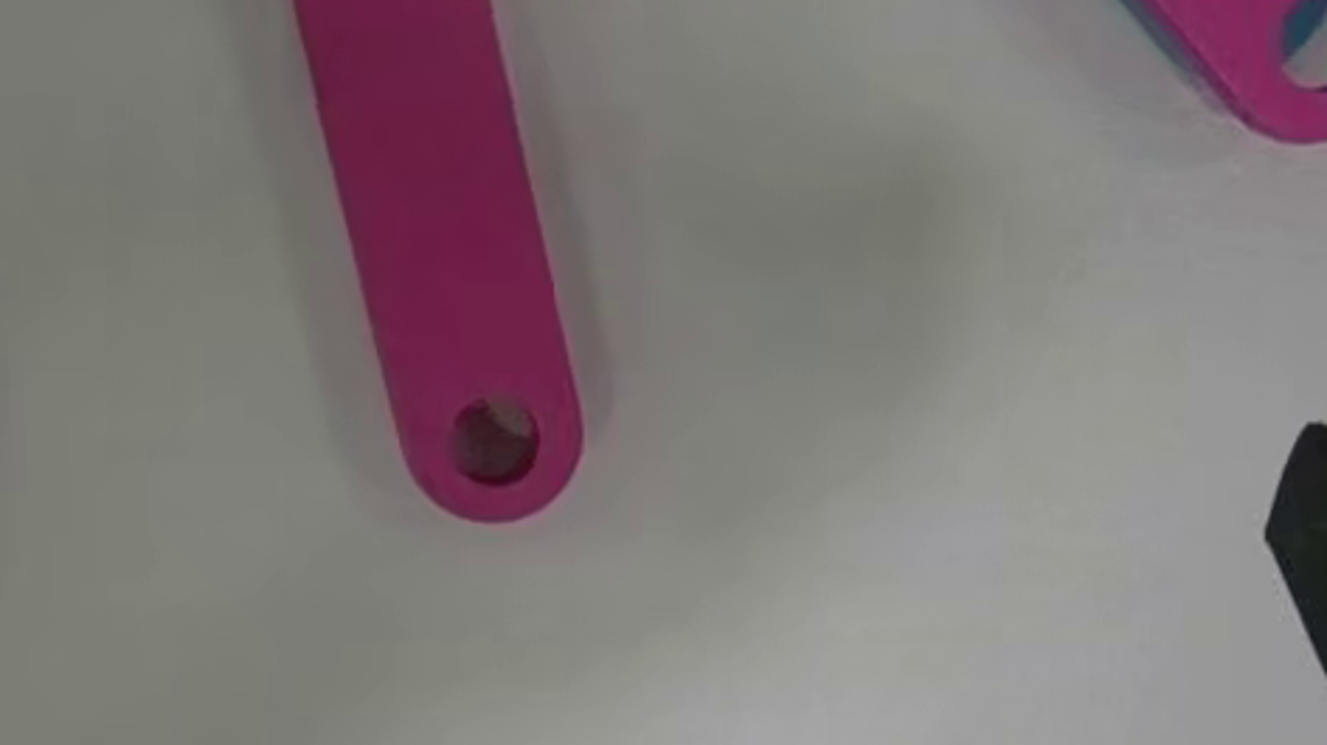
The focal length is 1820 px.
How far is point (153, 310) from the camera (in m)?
0.18
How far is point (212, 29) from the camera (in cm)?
17.5
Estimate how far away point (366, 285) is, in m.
0.18
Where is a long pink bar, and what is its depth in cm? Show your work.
Pixel: (470, 276)
Edges: (304, 52), (491, 11)
Size in the image = √((491 - 304)² + (52 - 11)²) = 191 px
Physical size ≈ 1.8 cm
Distance from the camera = focal length · physical size / size in the image = 1820 · 1.8 / 191 = 17.2 cm
